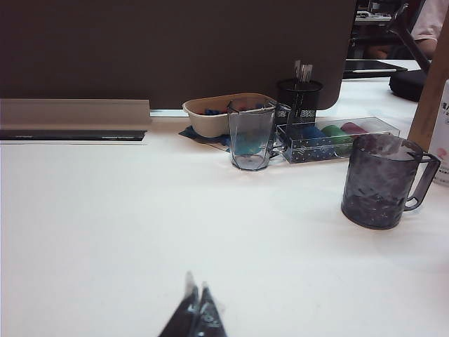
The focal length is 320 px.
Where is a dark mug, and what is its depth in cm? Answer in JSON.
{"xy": [382, 182], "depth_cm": 36.8}
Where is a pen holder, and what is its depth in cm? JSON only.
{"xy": [300, 95], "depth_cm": 61.7}
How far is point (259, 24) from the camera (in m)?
0.634
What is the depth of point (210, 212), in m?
0.424
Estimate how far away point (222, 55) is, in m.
0.664
